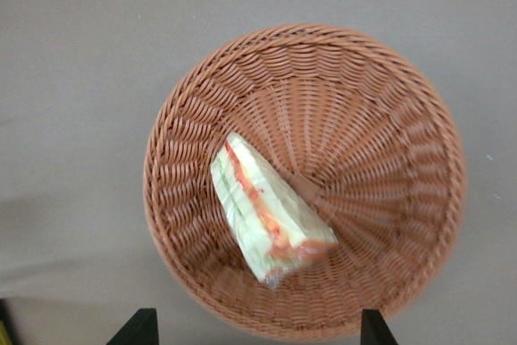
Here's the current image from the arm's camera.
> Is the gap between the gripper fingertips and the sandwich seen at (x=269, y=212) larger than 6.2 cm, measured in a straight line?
Yes.
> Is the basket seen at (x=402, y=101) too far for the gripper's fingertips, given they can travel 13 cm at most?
Yes.
